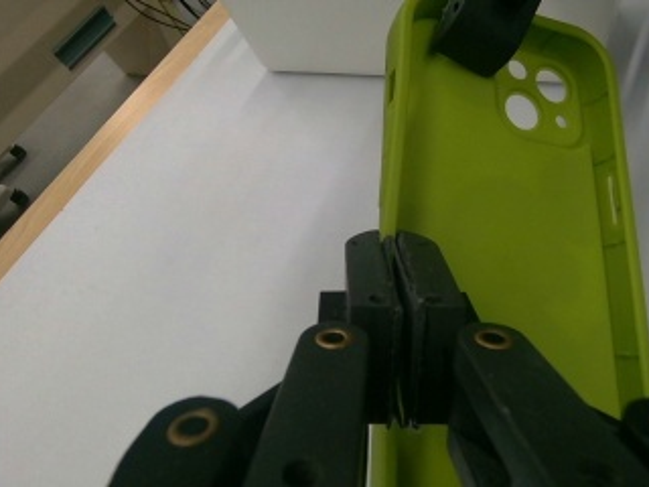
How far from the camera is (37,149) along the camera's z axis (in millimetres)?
1872

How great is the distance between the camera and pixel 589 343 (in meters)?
0.106

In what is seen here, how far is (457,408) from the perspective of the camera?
0.072 meters

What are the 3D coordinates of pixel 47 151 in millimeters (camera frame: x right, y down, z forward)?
(-1134, -379, 1831)

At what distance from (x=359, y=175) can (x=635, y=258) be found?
19.0cm

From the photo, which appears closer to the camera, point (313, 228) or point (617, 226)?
point (617, 226)

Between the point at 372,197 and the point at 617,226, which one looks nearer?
the point at 617,226

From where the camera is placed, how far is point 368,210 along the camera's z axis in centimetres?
26.6

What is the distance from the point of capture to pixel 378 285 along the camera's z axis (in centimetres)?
8.2

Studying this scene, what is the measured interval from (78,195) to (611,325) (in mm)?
416

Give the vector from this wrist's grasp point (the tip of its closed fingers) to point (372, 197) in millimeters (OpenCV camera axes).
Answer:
(15, -34, 158)

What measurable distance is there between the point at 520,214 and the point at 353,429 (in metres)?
0.084

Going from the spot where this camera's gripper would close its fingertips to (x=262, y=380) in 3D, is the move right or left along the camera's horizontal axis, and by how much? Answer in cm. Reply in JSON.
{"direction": "left", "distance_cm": 4.7}

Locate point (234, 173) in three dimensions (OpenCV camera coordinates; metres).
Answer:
(-0.068, -0.053, 0.334)

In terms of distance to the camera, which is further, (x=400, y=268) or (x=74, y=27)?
(x=74, y=27)

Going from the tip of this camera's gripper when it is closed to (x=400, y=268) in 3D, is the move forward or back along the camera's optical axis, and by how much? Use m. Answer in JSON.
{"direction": "back", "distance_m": 0.025}

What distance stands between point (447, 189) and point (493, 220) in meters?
0.014

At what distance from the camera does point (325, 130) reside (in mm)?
320

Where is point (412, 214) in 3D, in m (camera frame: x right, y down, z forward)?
(0.022, -0.007, 0.109)

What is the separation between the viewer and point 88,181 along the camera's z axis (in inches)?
15.93

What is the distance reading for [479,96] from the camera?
130 millimetres

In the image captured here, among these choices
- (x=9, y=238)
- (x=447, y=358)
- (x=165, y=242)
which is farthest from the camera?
(x=9, y=238)

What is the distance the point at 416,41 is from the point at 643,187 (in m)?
0.152

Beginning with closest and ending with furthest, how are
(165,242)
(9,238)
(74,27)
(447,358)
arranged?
(447,358) < (165,242) < (9,238) < (74,27)

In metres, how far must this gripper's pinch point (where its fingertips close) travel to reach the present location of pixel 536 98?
0.074

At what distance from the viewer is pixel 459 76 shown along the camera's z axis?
5.22 inches

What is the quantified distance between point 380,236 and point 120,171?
357 millimetres
